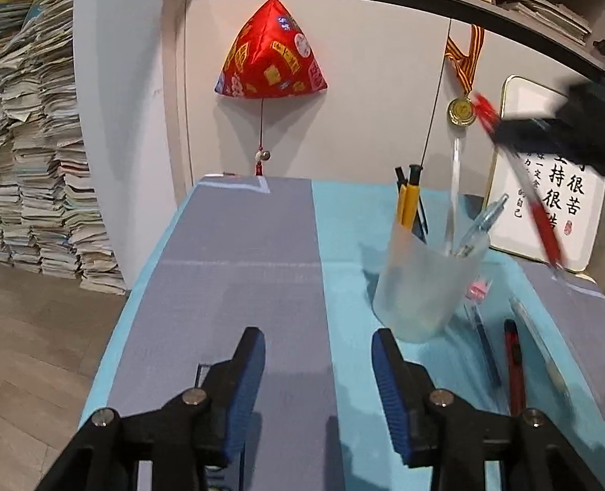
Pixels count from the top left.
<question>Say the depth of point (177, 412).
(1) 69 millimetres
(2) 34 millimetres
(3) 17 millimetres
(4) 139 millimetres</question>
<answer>1</answer>
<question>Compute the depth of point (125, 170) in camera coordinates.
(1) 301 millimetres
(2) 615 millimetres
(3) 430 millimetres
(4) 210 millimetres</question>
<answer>2</answer>
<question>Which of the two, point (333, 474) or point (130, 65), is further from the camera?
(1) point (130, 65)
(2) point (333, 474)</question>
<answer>1</answer>
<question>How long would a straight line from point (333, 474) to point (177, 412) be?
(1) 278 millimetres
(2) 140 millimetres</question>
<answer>2</answer>
